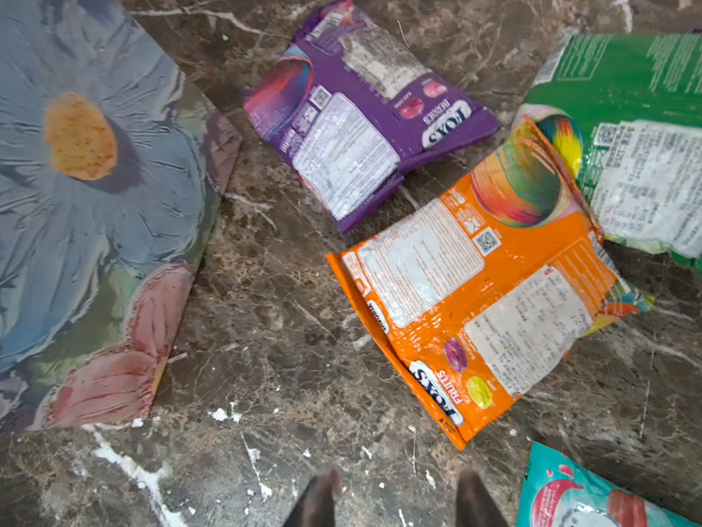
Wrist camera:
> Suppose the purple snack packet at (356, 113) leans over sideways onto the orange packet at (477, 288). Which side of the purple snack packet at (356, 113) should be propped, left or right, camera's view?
right
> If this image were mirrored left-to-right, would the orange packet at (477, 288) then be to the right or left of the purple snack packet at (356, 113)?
left
